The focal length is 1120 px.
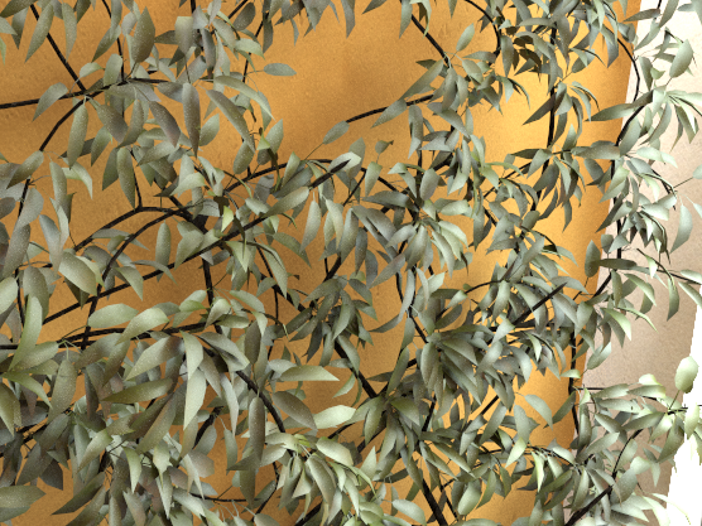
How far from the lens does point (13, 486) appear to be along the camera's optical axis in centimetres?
122

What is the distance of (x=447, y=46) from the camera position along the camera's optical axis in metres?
2.11

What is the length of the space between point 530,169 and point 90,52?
0.77 m

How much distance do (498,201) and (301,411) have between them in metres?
0.75

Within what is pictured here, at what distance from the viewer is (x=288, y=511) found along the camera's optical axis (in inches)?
73.2

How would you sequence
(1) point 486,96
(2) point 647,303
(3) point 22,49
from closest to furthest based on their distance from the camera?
(3) point 22,49
(1) point 486,96
(2) point 647,303

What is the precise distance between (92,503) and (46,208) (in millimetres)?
590

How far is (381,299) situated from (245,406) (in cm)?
43

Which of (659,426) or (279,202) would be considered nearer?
(279,202)

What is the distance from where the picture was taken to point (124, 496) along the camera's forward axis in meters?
1.25

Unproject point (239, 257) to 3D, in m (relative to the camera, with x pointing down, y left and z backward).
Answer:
(-0.01, 0.14, -1.39)

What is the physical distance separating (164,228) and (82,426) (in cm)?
33

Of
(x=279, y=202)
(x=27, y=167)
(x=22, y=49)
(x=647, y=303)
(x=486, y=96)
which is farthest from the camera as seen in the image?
(x=647, y=303)

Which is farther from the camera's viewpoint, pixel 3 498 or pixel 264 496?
pixel 264 496

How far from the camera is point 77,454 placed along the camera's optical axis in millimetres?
1359

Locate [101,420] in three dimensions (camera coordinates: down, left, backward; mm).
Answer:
(194, 306, -1361)

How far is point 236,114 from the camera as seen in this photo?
1.20 m

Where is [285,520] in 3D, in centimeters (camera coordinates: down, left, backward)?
(46, 12, -199)

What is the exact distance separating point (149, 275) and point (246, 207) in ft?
0.89

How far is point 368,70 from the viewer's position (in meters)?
2.00

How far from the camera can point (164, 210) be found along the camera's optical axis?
5.26ft

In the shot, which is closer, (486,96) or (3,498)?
(3,498)

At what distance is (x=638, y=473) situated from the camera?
2.12 meters
